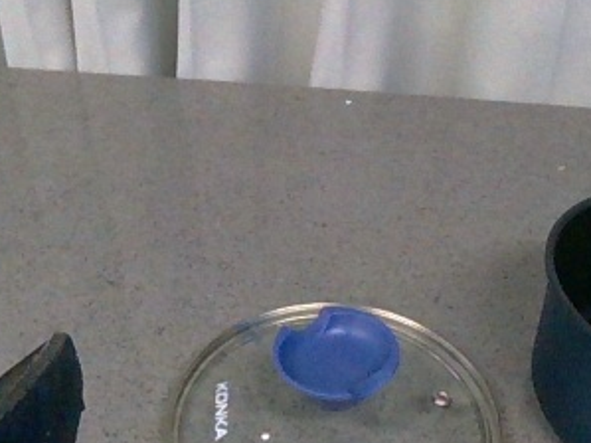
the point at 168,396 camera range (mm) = 418
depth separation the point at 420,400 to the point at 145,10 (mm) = 314
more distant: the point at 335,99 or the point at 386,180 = point at 335,99
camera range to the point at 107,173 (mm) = 622
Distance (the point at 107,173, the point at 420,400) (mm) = 323
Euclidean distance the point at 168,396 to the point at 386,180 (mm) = 264
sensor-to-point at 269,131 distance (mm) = 682
